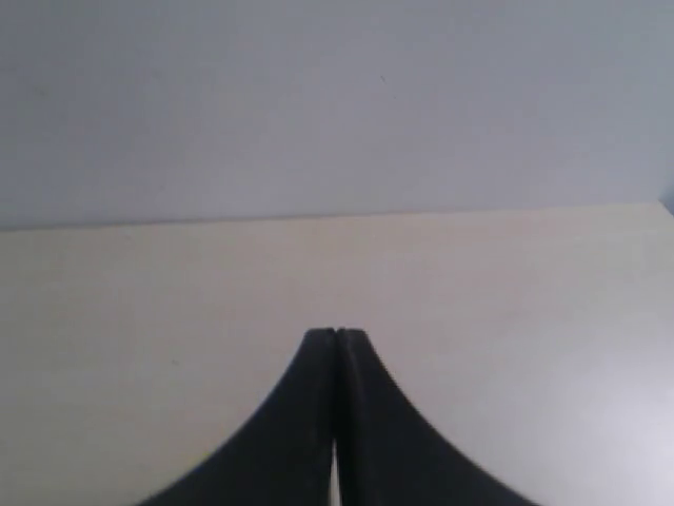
Query: How far off is pixel <271, 412> from whoever took this picture?
Result: 8.1cm.
Query: Distance from camera to pixel <633, 136> minus distance to pixel <501, 84>: what is it?
Result: 16.4cm.
Query: Can you tell how far pixel <389, 227> is from the camera?
Result: 56.6cm.
Query: Compute the depth difference, pixel <436, 264> minus pixel <91, 478>.
Result: 24.3cm.
Query: what depth is pixel <513, 427> at
Result: 45.4cm.
